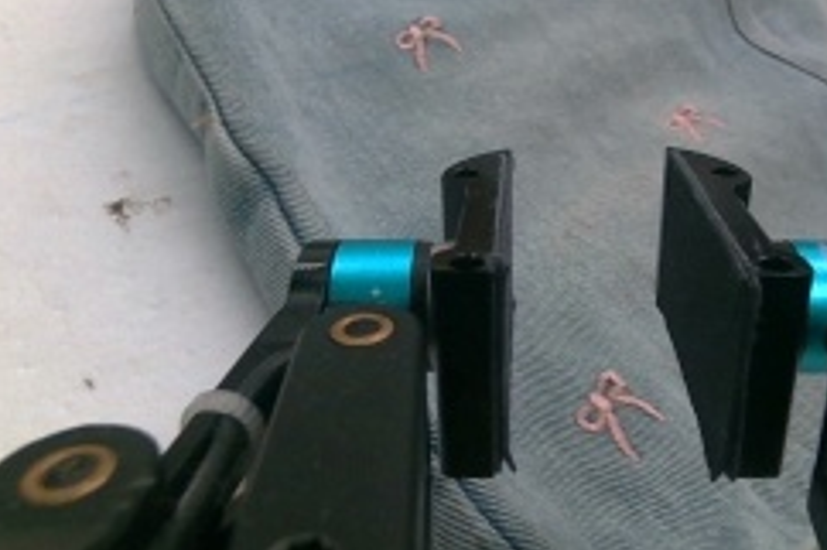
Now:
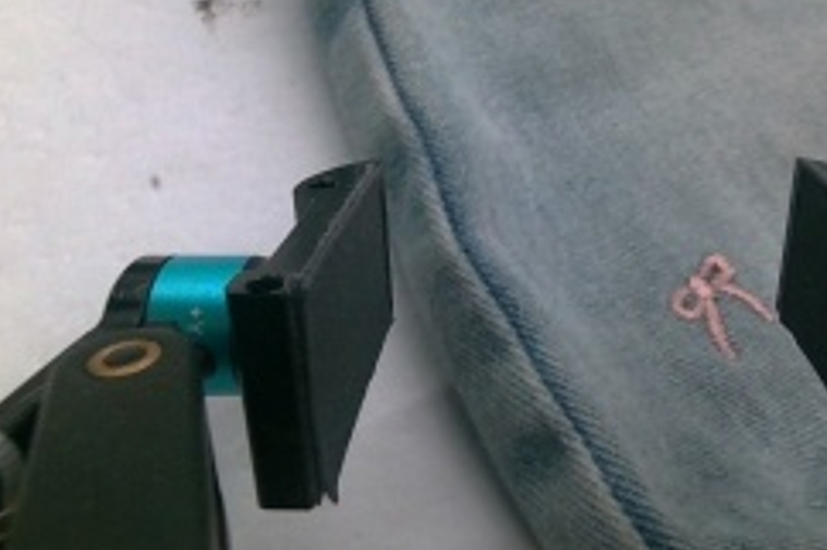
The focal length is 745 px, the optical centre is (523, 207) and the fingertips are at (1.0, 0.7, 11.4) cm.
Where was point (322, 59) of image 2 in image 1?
[237, 246]
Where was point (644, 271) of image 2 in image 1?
[549, 395]
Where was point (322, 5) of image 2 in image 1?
[236, 198]
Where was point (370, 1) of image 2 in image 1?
[280, 192]
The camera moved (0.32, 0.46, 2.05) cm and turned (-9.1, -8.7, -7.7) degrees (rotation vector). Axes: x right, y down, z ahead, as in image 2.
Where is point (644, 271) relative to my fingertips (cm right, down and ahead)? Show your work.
Match in image 1: (549, 395)
Lens distortion: small
Corrected for the turn = (549, 395) rotated by (9.1, 8.7, 7.7) degrees = (644, 284)
Parallax in y = 284 − 271 = 13 px
Pixels from centre = 284 − 207 = 77 px
Depth = (focal length × move down − pixels from centre × move ahead) ÷ parallax = (745 × 0.46 − 77 × 2.05) ÷ 13 = (342.7 − 157.85) ÷ 13 = 184.85 ÷ 13 = 14.2 cm
Right of the camera = (x − centre x) × depth ÷ focal length = (644 − 523) × 14.2 ÷ 745 = 2.3 cm
Down from the camera = (y − centre y) × depth ÷ focal length = (271 − 207) × 14.2 ÷ 745 = 1.2 cm
From the fingertips = (right, down, depth) − fingertips = (2.3, 1.2, 14.2) − (1.0, 0.7, 11.4) = (1.3, 0.5, 2.8) cm
Between the fingers? no
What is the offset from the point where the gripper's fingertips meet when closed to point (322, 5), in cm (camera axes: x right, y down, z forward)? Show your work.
Match in image 1: (236, 198)
Lens distortion: small
Corrected for the turn = (236, 198) rotated by (9.1, 8.7, 7.7) degrees = (367, 51)
Parallax in y = 51 − 5 = 46 px
Pixels from centre = 51 − 207 = -156 px
Depth = (focal length × move down − pixels from centre × move ahead) ÷ parallax = (745 × 0.46 − (-156) × 2.05) ÷ 46 = (342.7 − (-319.8)) ÷ 46 = 662.5 ÷ 46 = 14.4 cm
Right of the camera = (x − centre x) × depth ÷ focal length = (322 − 523) × 14.4 ÷ 745 = -3.9 cm
Down from the camera = (y − centre y) × depth ÷ focal length = (5 − 207) × 14.4 ÷ 745 = -3.9 cm
From the fingertips = (right, down, depth) − fingertips = (-3.9, -3.9, 14.4) − (1.0, 0.7, 11.4) = (-4.9, -4.6, 3.0) cm
Between the fingers? no
